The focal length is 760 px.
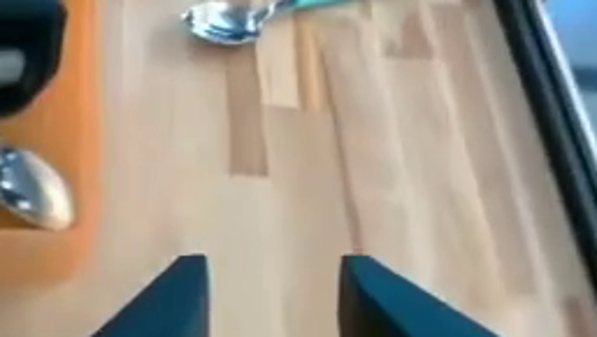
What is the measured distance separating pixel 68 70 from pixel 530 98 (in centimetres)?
30.6

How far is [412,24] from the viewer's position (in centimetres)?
55.0

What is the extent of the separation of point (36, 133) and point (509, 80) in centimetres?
31.9

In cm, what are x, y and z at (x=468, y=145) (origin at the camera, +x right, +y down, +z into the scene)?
(10.6, -1.5, 49.7)

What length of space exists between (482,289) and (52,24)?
0.991ft

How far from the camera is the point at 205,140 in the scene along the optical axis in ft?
1.487

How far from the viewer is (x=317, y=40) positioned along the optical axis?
52.0cm

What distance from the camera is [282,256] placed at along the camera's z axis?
16.60 inches

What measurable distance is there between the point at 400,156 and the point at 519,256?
0.298ft

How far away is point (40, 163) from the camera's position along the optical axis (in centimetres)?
40.4

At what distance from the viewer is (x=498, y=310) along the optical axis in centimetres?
43.5

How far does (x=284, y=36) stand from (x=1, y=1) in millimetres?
324

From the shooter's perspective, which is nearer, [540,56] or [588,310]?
[588,310]

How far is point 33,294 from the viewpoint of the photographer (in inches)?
14.80

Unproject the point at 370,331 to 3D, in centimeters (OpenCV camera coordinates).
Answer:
(0.8, 2.0, 9.2)

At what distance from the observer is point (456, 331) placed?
83 millimetres

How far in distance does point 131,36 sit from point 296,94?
0.372 ft

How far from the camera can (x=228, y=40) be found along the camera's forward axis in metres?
0.489

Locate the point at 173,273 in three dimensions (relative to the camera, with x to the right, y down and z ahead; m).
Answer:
(-0.017, 0.014, 0.097)
